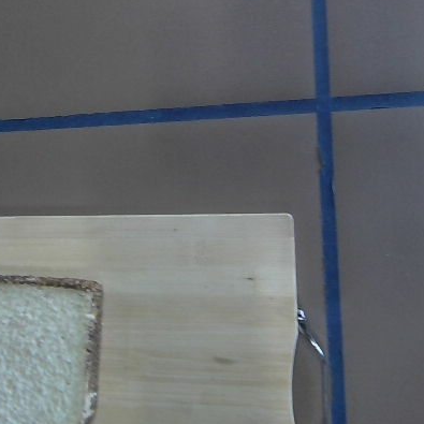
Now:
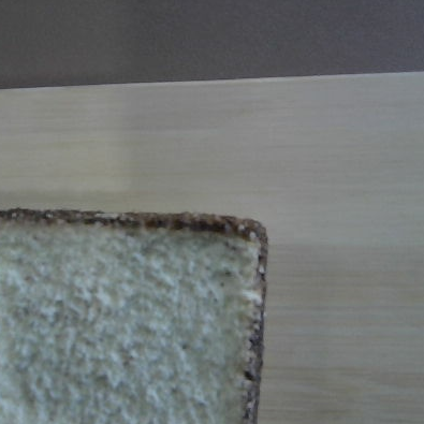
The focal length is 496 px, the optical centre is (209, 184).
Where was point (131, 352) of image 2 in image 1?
[40, 340]
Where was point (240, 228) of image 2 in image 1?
[83, 287]
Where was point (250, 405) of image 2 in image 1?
[89, 363]
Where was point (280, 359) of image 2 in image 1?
[108, 344]
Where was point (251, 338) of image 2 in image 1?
[89, 334]
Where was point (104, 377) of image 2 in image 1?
[29, 350]
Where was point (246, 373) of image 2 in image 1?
[87, 349]
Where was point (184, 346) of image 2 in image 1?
[62, 337]
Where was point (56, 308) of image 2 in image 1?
[9, 320]
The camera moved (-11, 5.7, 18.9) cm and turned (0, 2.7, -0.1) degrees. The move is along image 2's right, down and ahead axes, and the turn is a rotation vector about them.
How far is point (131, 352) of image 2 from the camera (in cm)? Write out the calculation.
Match in image 1: (40, 340)
Lens distortion: small
Corrected for the turn = (40, 340) rotated by (0, -2.7, 0.1) degrees = (13, 342)
Shift in x = 13 - 131 = -118 px
Pixels from centre = 13 - 209 = -196 px
Depth = (focal length × move right - pixels from centre × move ahead) / shift = (496 × (-11) - (-196) × 18.9) / (-118) = (-5456 - (-3704.4)) / (-118) = -1751.6 / (-118) = 14.8 cm
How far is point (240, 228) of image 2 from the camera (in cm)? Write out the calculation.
Match in image 1: (83, 287)
Lens distortion: small
Corrected for the turn = (83, 287) rotated by (0, -2.7, 0.1) degrees = (58, 288)
Shift in x = 58 - 240 = -182 px
Pixels from centre = 58 - 209 = -151 px
Depth = (focal length × move right - pixels from centre × move ahead) / shift = (496 × (-11) - (-151) × 18.9) / (-182) = (-5456 - (-2853.9)) / (-182) = -2602.1 / (-182) = 14.3 cm
